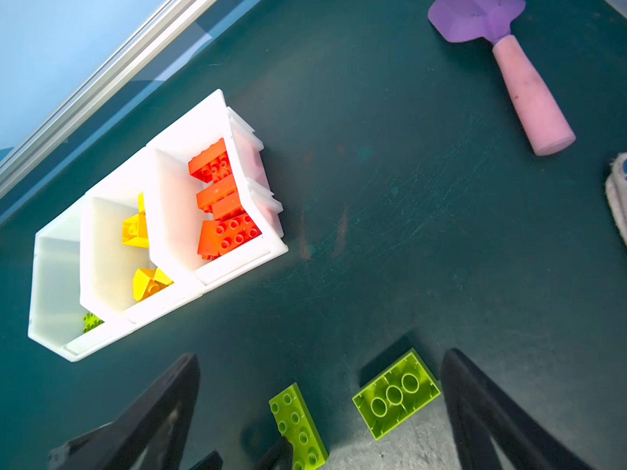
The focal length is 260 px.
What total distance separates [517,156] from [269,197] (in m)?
0.235

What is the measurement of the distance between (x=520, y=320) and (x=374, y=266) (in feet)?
0.392

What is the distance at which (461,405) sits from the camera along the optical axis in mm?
87

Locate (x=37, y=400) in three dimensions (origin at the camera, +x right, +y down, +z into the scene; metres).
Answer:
(-0.450, 0.252, 0.442)

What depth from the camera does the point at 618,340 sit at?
19.2cm

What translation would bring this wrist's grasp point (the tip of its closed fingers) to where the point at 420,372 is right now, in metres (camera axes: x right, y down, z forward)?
(0.089, 0.060, 0.125)

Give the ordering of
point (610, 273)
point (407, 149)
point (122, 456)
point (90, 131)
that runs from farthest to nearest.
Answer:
point (90, 131) → point (407, 149) → point (610, 273) → point (122, 456)

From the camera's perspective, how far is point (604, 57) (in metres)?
0.214

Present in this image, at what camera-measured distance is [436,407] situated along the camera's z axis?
0.228m

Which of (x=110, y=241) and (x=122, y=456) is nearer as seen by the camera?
(x=122, y=456)

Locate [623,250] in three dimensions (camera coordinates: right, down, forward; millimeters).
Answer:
(227, 10, 197)

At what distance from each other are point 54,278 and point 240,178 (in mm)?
349

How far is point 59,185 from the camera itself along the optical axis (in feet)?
1.804

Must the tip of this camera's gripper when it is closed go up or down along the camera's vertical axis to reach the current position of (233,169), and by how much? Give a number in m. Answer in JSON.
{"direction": "up", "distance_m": 0.105}

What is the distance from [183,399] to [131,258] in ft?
1.154

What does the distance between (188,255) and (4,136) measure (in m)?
0.502

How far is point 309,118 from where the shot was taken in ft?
1.065

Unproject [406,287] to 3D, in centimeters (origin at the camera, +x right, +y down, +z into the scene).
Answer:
(8.7, 4.5, 25.0)

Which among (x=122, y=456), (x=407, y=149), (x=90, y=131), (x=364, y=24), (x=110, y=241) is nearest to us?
(x=122, y=456)

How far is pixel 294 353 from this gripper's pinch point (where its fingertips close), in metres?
0.199

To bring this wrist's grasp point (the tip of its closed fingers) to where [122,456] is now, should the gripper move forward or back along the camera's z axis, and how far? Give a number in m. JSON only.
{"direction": "back", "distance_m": 0.035}

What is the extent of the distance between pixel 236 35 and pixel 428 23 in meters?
0.297

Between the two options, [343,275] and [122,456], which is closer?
[122,456]

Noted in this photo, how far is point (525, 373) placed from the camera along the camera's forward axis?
0.684 feet

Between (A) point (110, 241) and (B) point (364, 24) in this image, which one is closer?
(B) point (364, 24)

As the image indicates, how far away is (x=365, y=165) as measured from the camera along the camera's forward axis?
0.286 m

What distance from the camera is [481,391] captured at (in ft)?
0.251
